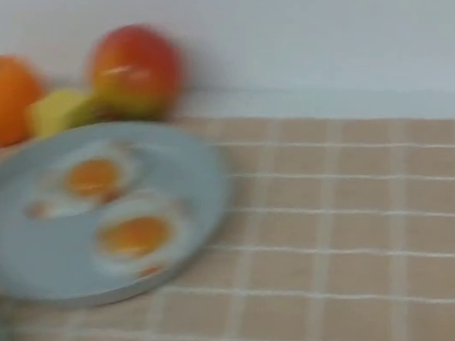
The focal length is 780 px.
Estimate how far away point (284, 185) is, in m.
0.55
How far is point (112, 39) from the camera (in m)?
0.59
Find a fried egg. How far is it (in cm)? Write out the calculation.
Position in the image: (89, 176)
Edge pixels: (26, 205), (136, 156)
Span in the image = √((136 − 26)² + (205 − 156)²) = 120 px
Physical span ≈ 8.8 cm
Depth = focal length × physical span / span in the image = 780 × 8.8 / 120 = 57.2 cm
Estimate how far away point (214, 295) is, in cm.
47.5
